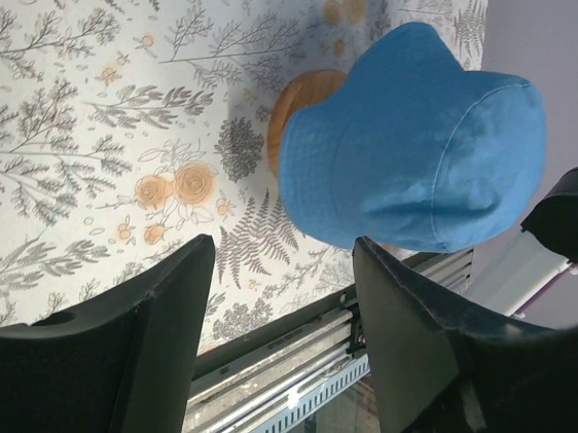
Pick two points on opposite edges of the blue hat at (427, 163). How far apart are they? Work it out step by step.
True size ≈ 18.3 cm
Edge pixels: (321, 103), (519, 215)
Apparent size = √((519 − 321)² + (215 − 103)²) = 227 px
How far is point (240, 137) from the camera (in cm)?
39.8
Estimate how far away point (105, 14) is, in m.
0.295
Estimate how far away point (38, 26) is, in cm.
26.8
